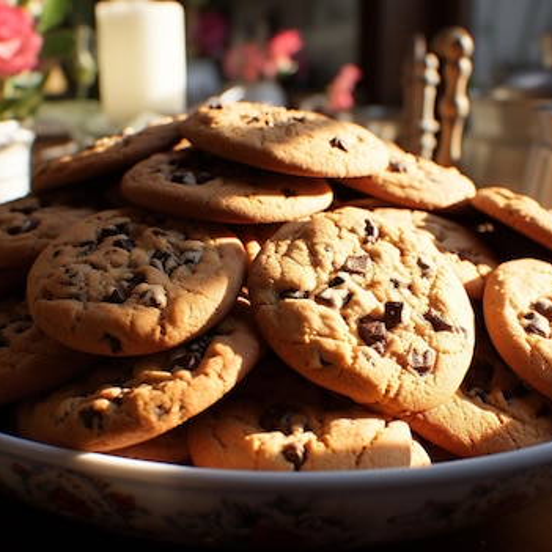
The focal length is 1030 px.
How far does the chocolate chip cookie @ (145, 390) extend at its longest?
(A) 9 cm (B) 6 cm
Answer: A
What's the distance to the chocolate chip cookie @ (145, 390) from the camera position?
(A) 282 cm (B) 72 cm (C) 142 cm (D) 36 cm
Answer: D
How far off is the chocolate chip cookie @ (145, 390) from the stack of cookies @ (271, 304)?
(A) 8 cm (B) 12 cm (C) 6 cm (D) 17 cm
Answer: C
